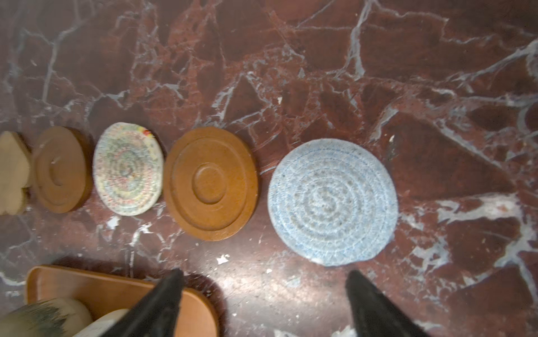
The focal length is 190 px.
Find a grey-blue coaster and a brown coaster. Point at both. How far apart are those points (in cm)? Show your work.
Grey-blue coaster: pixel (333, 200), depth: about 16.6 cm
Brown coaster: pixel (210, 183), depth: about 19.9 cm
Difference in the image plane: about 11.7 cm
Depth difference = 19.9 - 16.6 = 3.3 cm
Straight-line distance = sqrt(difference in the image plane^2 + depth difference^2) = sqrt(11.7^2 + 3.3^2) = 12.2 cm
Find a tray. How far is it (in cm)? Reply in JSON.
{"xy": [107, 293], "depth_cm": 24.6}
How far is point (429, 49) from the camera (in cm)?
15.0
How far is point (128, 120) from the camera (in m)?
0.234
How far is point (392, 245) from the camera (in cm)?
16.1
